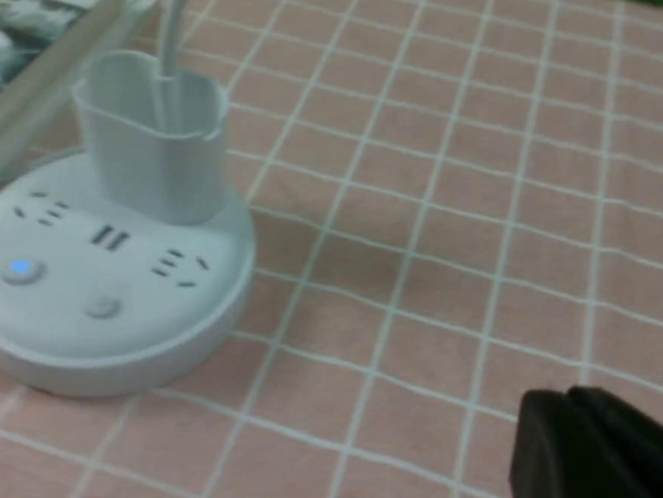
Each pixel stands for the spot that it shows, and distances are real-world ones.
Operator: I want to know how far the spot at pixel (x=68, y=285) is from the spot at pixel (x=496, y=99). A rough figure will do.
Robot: 30cm.
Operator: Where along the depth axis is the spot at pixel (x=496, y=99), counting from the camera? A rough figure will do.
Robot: 46cm.
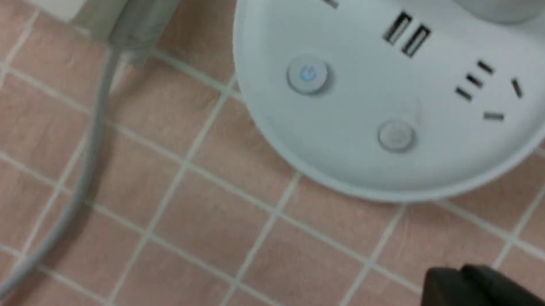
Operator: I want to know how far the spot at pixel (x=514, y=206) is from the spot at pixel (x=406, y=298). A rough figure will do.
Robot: 6cm.
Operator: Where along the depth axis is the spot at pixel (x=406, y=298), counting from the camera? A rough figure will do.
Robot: 24cm.
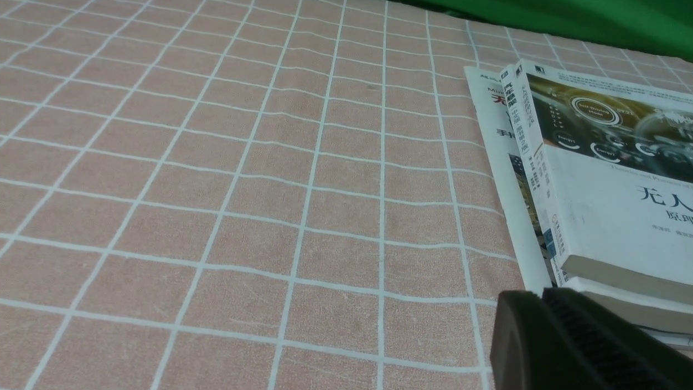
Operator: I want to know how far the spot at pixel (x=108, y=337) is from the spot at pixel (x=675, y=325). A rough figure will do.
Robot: 29cm.
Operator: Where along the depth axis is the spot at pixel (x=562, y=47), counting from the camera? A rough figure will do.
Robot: 63cm.
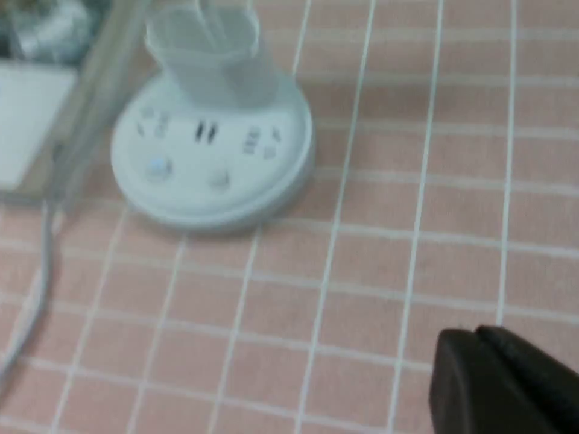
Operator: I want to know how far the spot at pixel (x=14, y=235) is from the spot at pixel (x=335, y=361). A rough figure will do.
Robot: 24cm.
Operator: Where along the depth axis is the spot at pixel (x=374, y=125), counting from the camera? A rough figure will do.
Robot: 37cm.
